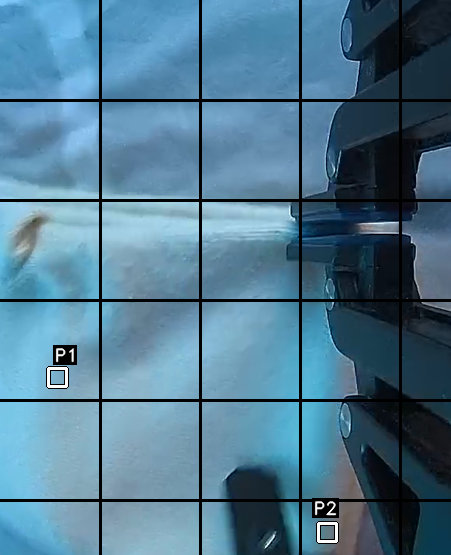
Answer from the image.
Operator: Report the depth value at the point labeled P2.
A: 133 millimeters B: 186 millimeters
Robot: B: 186 millimeters
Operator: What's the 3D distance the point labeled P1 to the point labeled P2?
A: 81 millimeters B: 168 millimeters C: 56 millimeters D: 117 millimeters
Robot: D: 117 millimeters
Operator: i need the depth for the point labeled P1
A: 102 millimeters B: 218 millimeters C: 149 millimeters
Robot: B: 218 millimeters
